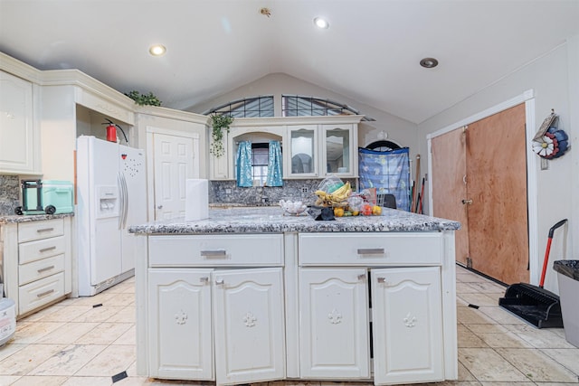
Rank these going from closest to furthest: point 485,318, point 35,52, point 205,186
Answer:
1. point 205,186
2. point 485,318
3. point 35,52

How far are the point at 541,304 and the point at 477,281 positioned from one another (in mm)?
782

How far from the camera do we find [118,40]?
2758 millimetres

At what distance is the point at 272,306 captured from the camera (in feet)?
4.29

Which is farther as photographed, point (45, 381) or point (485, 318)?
point (485, 318)

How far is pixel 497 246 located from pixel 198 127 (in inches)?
161

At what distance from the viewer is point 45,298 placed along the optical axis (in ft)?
7.72

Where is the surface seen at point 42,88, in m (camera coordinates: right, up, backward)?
(-2.37, 1.00, -2.57)

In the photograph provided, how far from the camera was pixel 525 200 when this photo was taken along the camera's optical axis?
8.02 feet

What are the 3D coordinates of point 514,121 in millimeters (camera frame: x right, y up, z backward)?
(2129, 677, -2547)

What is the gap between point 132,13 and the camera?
8.36 ft

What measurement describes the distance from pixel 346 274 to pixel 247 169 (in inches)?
132

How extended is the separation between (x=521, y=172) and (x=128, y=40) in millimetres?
4083

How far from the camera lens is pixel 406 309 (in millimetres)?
1281

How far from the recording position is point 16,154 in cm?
237

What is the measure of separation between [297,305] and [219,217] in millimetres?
726

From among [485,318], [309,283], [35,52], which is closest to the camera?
[309,283]

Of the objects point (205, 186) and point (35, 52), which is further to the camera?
point (35, 52)

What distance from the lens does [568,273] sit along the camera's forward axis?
1.68 meters

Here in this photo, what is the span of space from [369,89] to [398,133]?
1016 mm

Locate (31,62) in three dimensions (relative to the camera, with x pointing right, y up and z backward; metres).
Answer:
(-2.47, 1.25, -2.58)

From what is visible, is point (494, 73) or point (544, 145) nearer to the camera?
point (544, 145)

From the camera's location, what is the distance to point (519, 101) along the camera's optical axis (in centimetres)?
246
